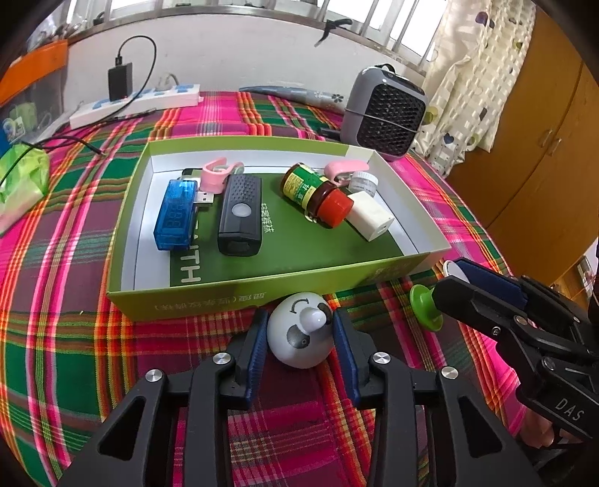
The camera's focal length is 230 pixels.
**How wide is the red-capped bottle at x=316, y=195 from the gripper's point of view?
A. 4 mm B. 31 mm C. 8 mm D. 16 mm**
B.

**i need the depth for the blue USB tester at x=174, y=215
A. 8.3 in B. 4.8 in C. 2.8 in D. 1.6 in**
B.

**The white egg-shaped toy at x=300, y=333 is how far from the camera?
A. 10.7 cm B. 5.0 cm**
A.

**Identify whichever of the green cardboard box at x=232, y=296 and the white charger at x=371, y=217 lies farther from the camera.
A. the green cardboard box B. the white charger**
B.

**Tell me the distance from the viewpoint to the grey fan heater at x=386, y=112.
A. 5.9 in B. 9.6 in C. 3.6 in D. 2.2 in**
B.

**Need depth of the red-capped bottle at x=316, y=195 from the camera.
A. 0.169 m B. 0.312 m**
A.

